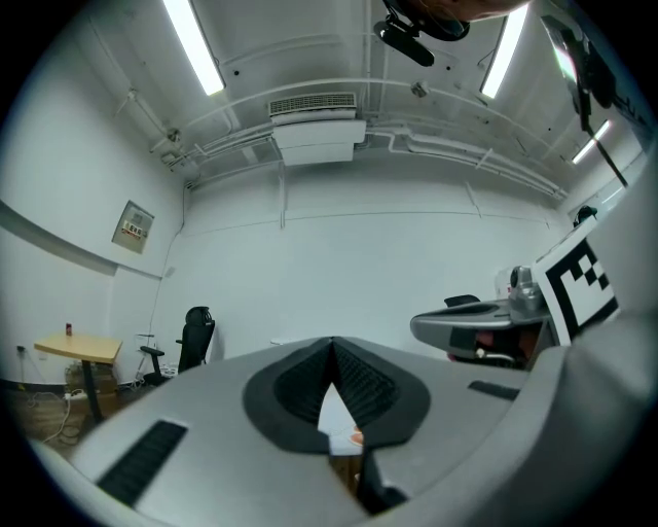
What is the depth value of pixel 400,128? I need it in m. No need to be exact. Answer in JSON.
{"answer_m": 1.3}
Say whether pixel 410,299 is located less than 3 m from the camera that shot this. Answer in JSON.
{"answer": true}
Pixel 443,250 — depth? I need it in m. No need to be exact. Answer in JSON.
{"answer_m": 1.4}
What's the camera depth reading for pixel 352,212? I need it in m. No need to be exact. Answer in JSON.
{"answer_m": 1.6}
